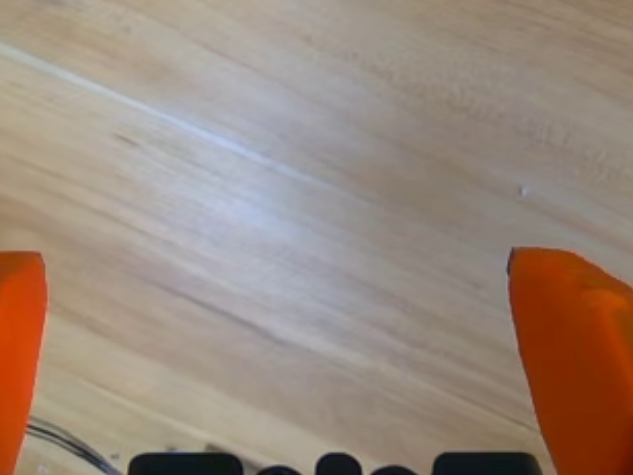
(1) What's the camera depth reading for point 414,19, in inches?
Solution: 11.1
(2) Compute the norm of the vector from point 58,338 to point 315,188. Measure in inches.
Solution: 4.7
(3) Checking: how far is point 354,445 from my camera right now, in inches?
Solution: 12.4
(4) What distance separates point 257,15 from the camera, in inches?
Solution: 11.3
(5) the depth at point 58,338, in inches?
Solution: 12.4
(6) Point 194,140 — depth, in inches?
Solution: 11.7
